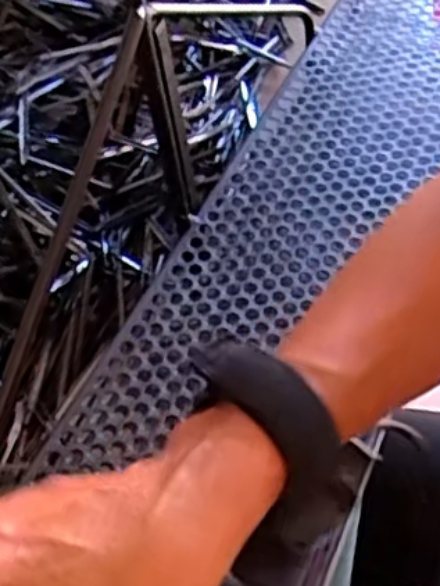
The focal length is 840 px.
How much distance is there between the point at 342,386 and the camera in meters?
0.30

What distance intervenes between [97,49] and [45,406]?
0.29m

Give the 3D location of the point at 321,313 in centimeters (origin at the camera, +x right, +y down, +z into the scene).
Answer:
(3.8, 0.7, 31.4)

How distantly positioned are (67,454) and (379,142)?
1.137 ft

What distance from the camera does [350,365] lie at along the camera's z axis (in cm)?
29.8

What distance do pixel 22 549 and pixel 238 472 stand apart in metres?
0.07

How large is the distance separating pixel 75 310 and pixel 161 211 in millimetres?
96

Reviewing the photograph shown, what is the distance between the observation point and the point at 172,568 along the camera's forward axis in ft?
0.89

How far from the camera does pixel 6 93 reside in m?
0.58

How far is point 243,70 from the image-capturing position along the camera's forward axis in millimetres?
700

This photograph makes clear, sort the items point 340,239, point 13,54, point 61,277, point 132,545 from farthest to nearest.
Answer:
point 13,54, point 61,277, point 340,239, point 132,545

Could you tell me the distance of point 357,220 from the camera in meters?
0.49

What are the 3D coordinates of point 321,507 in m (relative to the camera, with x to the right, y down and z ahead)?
(0.038, 0.080, 0.325)

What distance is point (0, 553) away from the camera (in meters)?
0.27

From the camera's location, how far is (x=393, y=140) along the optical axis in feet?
2.18

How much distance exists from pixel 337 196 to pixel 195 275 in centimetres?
10.3

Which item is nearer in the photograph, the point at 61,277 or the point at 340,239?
the point at 340,239

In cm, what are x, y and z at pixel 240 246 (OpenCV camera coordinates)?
(1.2, -2.8, 49.0)

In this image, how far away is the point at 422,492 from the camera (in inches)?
20.97

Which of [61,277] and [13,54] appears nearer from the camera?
[61,277]

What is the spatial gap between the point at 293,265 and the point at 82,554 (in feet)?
0.81

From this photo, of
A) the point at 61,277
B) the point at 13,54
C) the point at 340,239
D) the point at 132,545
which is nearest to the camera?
the point at 132,545
